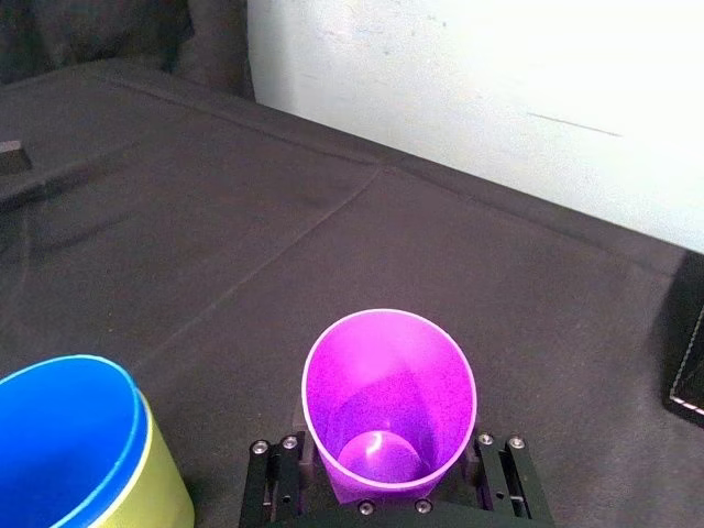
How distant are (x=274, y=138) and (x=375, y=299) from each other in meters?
0.26

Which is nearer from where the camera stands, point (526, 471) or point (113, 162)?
point (526, 471)

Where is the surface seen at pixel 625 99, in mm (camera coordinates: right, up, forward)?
(326, 207, 519)

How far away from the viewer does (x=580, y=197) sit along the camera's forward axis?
0.62 metres

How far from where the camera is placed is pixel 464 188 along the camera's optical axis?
38.9 centimetres

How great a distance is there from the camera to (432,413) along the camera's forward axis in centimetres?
18.0

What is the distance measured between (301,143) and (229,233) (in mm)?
156

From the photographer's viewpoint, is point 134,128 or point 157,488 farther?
point 134,128

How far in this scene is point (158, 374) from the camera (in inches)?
10.27

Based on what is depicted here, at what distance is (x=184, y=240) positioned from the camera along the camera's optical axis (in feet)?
1.16

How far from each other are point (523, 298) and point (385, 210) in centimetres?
13.6

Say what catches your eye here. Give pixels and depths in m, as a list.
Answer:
- purple cup (391, 408): 0.192 m
- blue cup (66, 441): 0.172 m

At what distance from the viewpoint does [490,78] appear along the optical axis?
2.002 ft

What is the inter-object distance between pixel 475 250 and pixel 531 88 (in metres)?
0.37

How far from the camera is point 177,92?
0.58m

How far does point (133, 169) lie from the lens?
1.439 ft

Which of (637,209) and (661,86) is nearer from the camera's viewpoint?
(661,86)

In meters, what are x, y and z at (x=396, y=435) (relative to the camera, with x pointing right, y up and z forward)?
(0.019, -0.077, 0.202)
